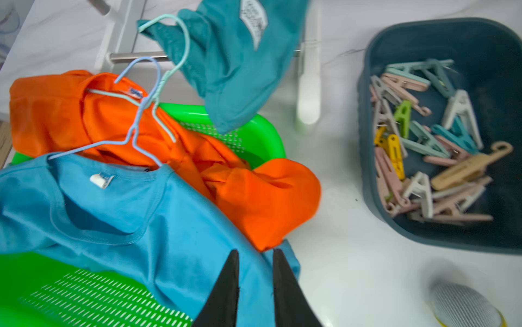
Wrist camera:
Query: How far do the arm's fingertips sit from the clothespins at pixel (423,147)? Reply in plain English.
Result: The fingertips are 273 mm from the clothespins at pixel (423,147).
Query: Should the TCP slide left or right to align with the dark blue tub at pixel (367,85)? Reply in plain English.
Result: Right!
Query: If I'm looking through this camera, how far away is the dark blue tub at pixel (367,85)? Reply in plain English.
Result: Its depth is about 223 mm.
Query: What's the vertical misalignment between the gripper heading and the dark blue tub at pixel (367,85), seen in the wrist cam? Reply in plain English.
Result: About 61 mm up.
